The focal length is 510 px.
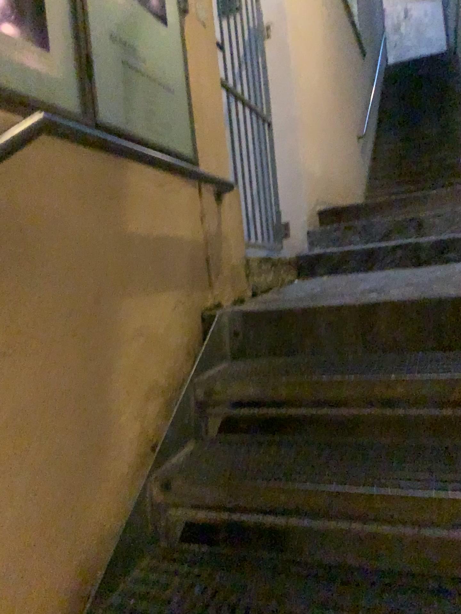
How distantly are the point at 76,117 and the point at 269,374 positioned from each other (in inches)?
34.3

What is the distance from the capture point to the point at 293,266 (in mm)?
2984

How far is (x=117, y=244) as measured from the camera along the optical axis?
1400 mm

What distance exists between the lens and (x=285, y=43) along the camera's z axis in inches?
141

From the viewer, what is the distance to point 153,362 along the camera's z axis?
151 centimetres

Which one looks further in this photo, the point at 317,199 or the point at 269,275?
the point at 317,199

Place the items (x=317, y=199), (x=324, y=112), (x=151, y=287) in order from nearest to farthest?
(x=151, y=287) → (x=317, y=199) → (x=324, y=112)

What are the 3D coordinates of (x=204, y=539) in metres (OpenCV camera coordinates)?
(-0.07, 0.70, 1.50)

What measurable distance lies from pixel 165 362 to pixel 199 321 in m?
0.32

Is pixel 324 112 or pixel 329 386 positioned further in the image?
pixel 324 112

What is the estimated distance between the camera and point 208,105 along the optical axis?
2041 millimetres

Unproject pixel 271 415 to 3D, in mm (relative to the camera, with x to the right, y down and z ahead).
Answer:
(118, 323, 1442)

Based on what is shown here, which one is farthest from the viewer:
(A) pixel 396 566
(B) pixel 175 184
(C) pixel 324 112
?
(C) pixel 324 112

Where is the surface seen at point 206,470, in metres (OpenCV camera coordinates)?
(-0.06, 0.43, 1.29)

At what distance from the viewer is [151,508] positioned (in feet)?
4.05

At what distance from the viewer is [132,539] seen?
44.7 inches

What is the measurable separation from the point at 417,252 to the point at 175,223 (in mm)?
1767

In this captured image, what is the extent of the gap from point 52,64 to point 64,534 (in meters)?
1.07

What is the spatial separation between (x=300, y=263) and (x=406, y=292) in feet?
3.33

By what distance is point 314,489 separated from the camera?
1.14m

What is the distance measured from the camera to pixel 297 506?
1.11 m

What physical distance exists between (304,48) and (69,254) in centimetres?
375
